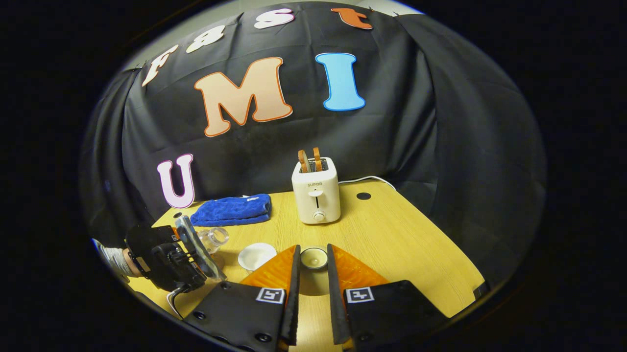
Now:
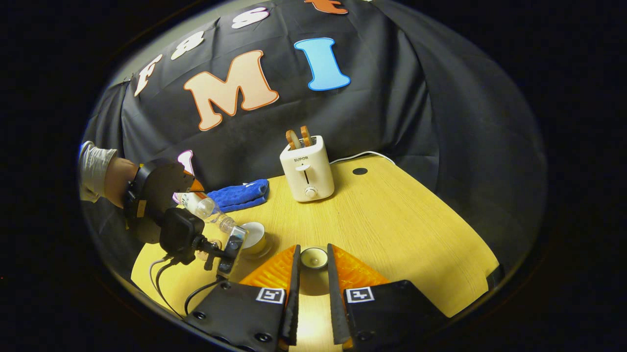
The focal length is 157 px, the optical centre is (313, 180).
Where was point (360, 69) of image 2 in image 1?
[376, 92]
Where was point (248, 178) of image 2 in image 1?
[249, 191]
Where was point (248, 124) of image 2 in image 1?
[256, 136]
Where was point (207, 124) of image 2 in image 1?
[214, 131]
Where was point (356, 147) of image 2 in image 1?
[361, 171]
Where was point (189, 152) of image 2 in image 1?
[189, 156]
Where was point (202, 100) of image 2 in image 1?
[211, 104]
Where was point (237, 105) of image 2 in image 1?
[248, 114]
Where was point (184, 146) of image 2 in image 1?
[185, 149]
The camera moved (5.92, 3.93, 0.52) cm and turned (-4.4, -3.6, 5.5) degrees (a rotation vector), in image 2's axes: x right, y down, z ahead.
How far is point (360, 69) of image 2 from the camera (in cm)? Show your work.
Match in image 1: (376, 92)
Lens distortion: too large to triangulate
Depth by eye: about 45.4 cm
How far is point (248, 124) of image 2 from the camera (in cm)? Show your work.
Match in image 1: (256, 136)
Lens distortion: too large to triangulate
Depth by eye: about 58.9 cm
